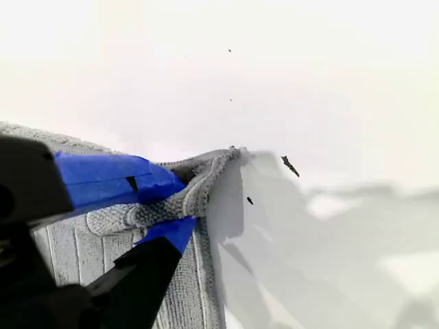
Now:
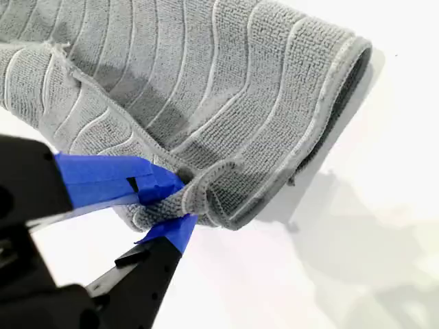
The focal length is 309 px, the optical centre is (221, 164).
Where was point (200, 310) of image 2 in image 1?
out of view
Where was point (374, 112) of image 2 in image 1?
out of view
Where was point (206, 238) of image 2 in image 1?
out of view
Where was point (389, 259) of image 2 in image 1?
out of view
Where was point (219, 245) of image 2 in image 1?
out of view
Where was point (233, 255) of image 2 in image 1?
out of view
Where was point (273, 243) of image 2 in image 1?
out of view
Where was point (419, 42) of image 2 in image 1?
out of view
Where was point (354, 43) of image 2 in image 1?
out of view
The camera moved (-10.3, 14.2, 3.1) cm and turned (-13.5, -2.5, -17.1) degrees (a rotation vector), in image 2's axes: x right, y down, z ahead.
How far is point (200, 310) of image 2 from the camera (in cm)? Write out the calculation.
In image 1: out of view, so can't triangulate
Depth ~ 26.3 cm
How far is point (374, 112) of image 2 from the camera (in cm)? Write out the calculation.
In image 1: out of view, so can't triangulate
Depth ~ 15.2 cm
